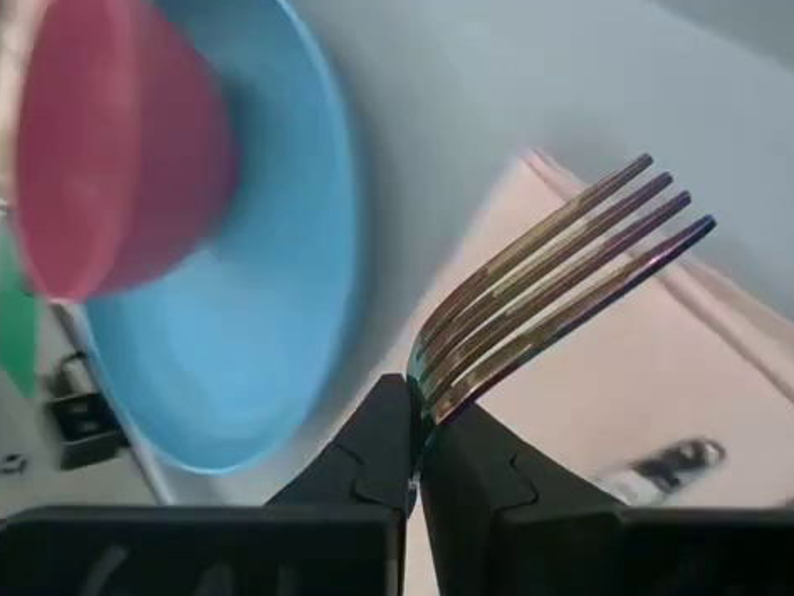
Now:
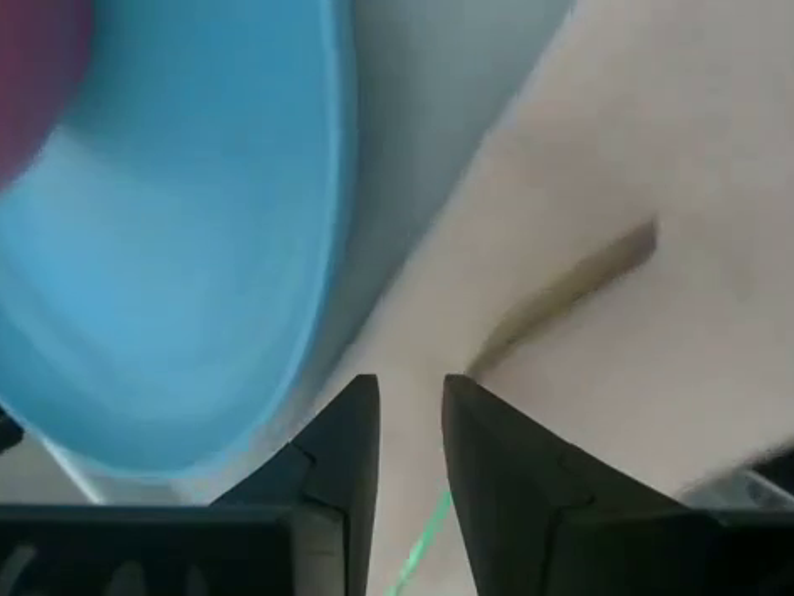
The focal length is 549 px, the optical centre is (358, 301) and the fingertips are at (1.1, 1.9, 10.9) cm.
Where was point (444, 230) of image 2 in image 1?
[423, 310]
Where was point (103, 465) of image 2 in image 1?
[183, 465]
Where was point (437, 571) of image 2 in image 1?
[412, 581]
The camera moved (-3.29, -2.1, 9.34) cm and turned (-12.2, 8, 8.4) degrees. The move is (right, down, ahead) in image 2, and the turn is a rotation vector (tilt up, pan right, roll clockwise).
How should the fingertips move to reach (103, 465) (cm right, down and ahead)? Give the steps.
Same point in image 1: (183, 465)
Lens distortion: small
Corrected for the turn = (183, 465) rotated by (12.2, -8, -8.4) degrees = (123, 378)
Shift in y = 378 - 465 = -87 px
Pixels from centre = 378 - 301 = 77 px
Depth = (focal length * move down - pixels from centre * move ahead) / shift = (549 * (-2.1) - 77 * 9.34) / (-87) = (-1152.9 - 719.18) / (-87) = -1872.08 / (-87) = 21.5 cm
Right of the camera = (x - centre x) * depth / focal length = (103 - 358) * 21.5 / 549 = -10.0 cm
Down from the camera = (y - centre y) * depth / focal length = (465 - 301) * 21.5 / 549 = 6.4 cm
From the fingertips = (right, down, depth) - fingertips = (-10.0, 6.4, 21.5) - (1.1, 1.9, 10.9) = (-11.1, 4.5, 10.6) cm
Would the fingertips close on that exact spot? no
